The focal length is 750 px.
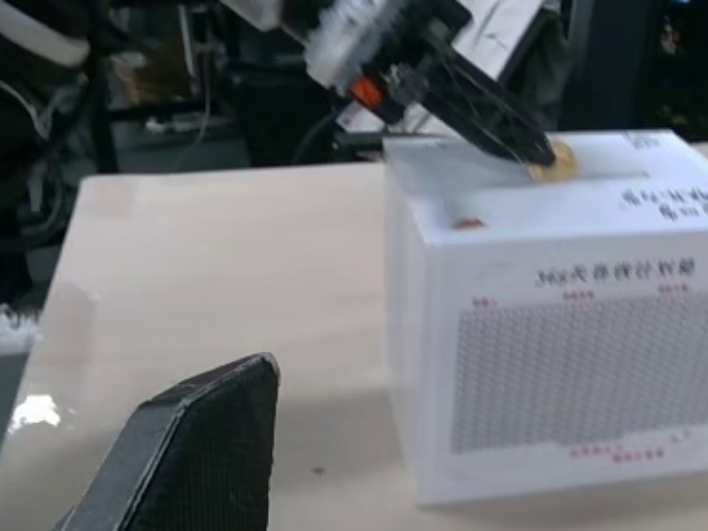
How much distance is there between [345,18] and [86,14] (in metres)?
0.109

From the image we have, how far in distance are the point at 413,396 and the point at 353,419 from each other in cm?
7.7

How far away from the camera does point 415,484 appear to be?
0.355 metres

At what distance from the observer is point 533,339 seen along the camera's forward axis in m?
0.320

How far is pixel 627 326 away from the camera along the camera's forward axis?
31.8cm

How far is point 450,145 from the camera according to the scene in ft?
1.232

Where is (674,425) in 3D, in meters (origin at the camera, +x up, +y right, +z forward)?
(-0.076, 0.153, 0.342)

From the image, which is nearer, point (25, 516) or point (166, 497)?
point (166, 497)

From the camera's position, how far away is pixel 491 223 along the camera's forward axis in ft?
1.016

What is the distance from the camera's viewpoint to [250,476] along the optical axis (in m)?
0.090

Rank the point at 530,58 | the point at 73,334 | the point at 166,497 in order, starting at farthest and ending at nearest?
the point at 530,58 → the point at 73,334 → the point at 166,497

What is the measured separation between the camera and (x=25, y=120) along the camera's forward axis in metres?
0.329

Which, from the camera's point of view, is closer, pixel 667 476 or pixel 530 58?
pixel 667 476

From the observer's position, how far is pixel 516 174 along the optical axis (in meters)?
0.352

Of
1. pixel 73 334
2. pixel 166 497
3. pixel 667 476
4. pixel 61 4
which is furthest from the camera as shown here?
pixel 73 334

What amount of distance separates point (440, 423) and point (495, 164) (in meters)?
0.126

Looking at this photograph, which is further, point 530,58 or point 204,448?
point 530,58

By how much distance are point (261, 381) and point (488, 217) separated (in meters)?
0.226

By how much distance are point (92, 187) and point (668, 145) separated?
0.462 m

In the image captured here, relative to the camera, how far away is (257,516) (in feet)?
0.301

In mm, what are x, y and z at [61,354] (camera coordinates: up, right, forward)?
(-52, -169, 453)

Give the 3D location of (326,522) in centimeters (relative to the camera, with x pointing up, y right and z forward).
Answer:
(-12.2, -1.3, 35.3)

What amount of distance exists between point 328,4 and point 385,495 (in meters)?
0.231
